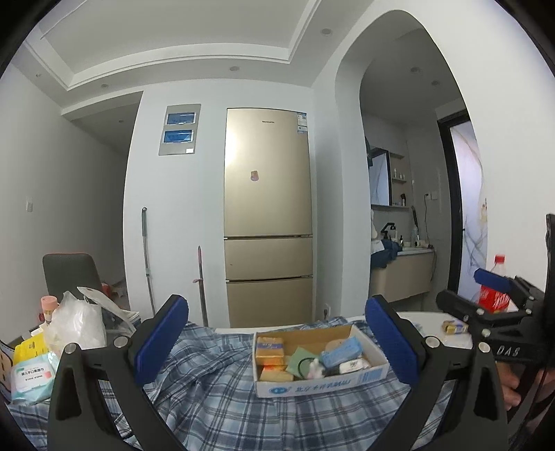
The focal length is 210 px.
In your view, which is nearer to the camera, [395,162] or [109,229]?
[395,162]

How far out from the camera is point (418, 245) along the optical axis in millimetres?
1780

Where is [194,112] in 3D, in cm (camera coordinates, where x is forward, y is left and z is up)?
(158.4, 74.4, 109.3)

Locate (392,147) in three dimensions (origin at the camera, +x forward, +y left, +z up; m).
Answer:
(2.032, -1.317, 0.990)

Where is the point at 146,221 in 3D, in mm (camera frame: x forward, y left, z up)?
(1532, 1089, 108)

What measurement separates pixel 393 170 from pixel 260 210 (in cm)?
164.6

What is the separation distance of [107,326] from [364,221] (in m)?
1.53

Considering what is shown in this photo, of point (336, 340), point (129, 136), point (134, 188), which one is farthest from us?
point (129, 136)

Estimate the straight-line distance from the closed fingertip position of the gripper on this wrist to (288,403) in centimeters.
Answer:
26.5

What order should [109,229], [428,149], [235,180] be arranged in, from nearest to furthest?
[235,180], [428,149], [109,229]

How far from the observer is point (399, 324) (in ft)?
0.25

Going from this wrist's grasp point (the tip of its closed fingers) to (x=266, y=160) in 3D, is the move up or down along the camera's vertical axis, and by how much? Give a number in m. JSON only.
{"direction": "up", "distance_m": 0.471}

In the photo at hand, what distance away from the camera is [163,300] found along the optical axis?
1.57m

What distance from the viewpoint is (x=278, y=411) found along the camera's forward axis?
23.7 cm

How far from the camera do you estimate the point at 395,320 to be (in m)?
0.08

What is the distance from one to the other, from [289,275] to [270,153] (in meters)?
0.74

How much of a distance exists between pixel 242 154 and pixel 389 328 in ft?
4.10

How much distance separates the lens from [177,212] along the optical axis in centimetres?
159.2

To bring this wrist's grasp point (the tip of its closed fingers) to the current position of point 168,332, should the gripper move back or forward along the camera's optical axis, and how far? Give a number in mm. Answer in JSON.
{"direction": "back", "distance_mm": 49}

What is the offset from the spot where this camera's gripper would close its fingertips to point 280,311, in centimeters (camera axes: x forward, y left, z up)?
(112.0, -2.1, -43.6)

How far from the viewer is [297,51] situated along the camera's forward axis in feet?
4.21

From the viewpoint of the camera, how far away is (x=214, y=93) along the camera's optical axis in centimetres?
161.9

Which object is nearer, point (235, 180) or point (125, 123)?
point (235, 180)

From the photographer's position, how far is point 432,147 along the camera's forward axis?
5.585 ft

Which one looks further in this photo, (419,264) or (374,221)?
(374,221)

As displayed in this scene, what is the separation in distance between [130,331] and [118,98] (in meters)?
2.43

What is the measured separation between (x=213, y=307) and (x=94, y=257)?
7.515ft
